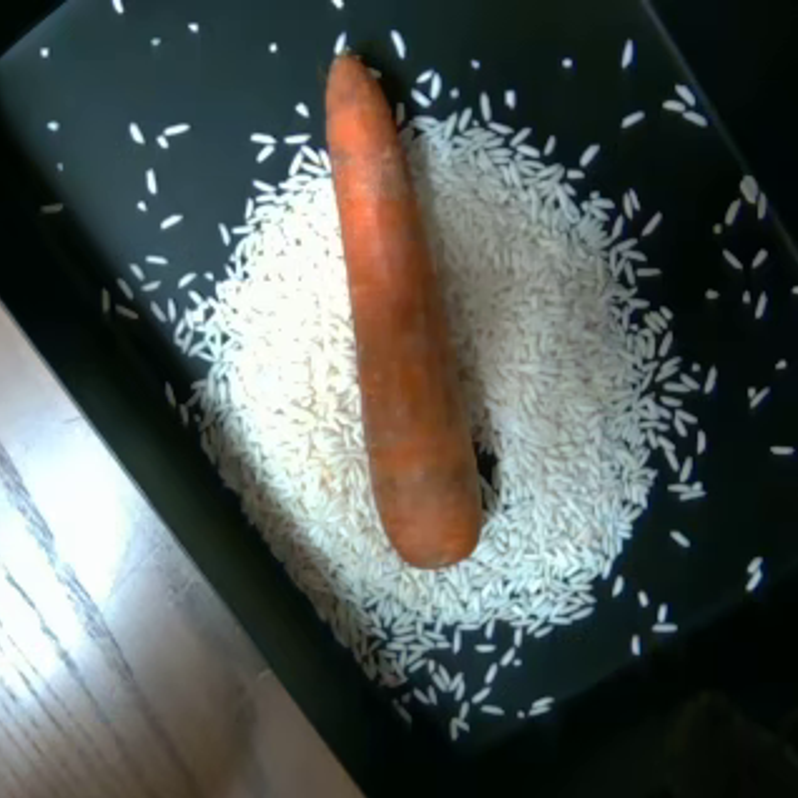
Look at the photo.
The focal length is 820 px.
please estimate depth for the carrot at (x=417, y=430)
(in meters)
0.210 m

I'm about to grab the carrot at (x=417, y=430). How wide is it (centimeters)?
2.2 cm

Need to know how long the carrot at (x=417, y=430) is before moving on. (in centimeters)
12.9 cm

